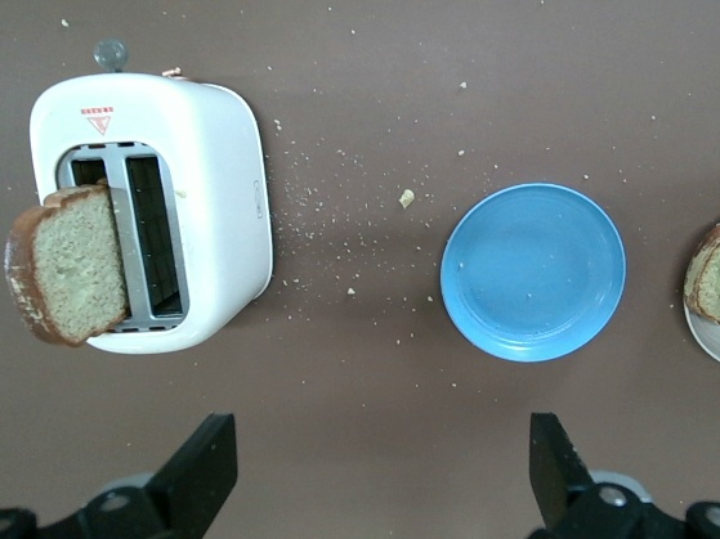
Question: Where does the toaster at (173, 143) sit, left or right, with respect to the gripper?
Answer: left

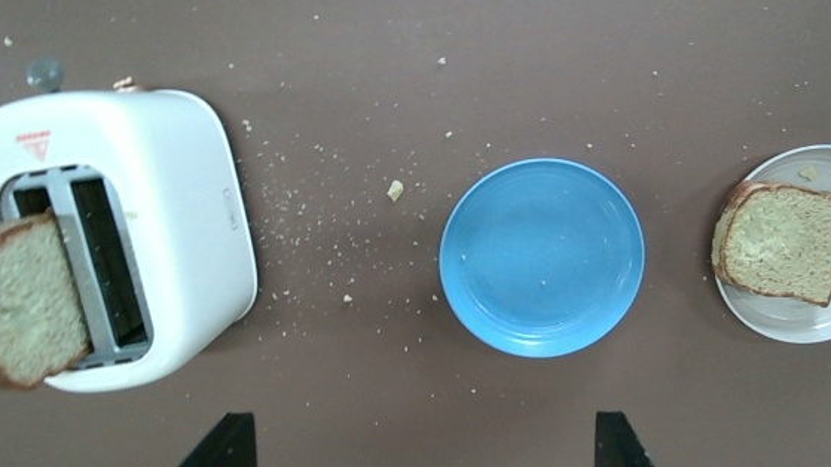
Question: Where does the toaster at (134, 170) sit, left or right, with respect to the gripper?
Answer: left

